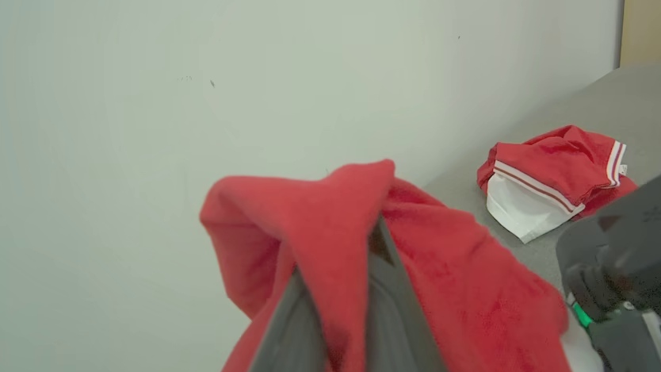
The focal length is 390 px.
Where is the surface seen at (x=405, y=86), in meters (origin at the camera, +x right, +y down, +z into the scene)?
(0.158, -0.208, 0.795)

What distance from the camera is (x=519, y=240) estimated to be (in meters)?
0.499

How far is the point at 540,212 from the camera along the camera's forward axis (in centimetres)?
49.0

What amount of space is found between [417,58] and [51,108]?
64.6cm

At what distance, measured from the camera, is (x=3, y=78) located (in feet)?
1.439

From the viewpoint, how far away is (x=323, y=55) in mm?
672

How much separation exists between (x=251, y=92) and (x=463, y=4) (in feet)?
1.794

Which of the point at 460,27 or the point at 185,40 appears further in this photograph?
the point at 460,27

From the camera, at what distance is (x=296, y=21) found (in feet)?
2.068

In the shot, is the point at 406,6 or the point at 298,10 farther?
the point at 406,6

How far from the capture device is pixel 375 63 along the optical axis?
2.426 ft

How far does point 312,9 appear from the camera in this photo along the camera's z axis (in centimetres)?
64.2

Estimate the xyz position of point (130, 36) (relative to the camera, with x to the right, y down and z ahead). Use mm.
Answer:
(-261, -197, 504)

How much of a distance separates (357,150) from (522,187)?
33.5 centimetres

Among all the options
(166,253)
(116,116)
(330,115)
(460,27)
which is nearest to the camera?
(116,116)

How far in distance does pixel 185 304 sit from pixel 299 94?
15.62 inches

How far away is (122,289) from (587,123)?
90.5 centimetres

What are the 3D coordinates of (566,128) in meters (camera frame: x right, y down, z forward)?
(0.331, -0.082, 0.518)

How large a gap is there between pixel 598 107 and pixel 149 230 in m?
0.940

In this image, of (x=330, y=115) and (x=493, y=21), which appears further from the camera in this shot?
(x=493, y=21)

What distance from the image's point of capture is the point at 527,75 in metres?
1.050

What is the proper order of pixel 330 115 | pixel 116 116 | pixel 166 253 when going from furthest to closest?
1. pixel 330 115
2. pixel 166 253
3. pixel 116 116

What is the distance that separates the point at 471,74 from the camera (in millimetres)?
910
